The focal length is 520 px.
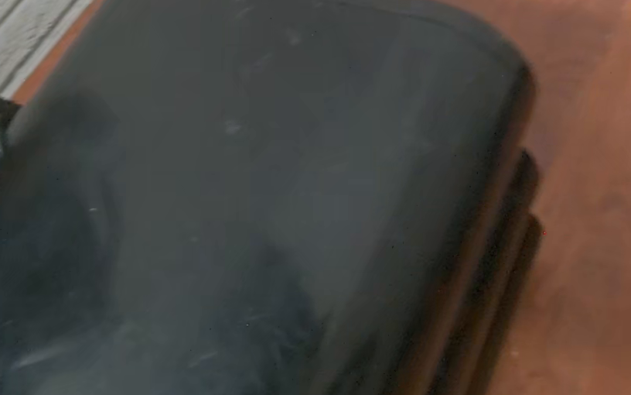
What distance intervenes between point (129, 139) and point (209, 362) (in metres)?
0.081

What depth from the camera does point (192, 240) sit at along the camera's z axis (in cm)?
15.7

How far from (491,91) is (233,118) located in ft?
0.267

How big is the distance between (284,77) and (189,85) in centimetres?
3.6

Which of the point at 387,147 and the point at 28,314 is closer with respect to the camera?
the point at 387,147

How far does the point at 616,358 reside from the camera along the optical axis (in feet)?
0.835

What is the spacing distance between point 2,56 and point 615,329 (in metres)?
0.647

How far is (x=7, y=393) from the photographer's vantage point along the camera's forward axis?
6.23 inches

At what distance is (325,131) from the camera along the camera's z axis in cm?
15.6

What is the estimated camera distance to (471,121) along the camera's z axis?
144 mm

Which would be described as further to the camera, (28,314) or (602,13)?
(602,13)

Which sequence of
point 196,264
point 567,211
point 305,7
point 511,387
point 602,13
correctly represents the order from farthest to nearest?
point 602,13 → point 567,211 → point 511,387 → point 305,7 → point 196,264

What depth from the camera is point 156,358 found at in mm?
146

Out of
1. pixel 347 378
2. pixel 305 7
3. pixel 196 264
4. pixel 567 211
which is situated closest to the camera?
pixel 347 378

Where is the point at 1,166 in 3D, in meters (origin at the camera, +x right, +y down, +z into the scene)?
(-0.114, -0.012, 0.199)

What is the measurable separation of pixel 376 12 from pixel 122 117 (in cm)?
9.6

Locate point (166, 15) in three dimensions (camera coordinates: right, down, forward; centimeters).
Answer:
(-5.7, -6.7, 20.3)

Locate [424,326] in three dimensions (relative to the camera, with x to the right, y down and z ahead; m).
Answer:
(0.029, 0.031, 0.137)

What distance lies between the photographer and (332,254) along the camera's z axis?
5.52 inches

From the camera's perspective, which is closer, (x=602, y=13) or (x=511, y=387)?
(x=511, y=387)

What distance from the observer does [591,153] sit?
0.980 feet

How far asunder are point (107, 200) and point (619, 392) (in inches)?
9.56

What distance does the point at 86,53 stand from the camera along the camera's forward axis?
210mm
